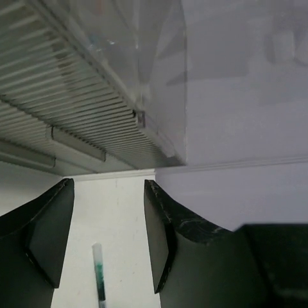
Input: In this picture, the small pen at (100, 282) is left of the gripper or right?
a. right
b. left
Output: b.
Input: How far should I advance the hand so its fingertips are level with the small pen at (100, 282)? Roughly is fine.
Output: 1cm
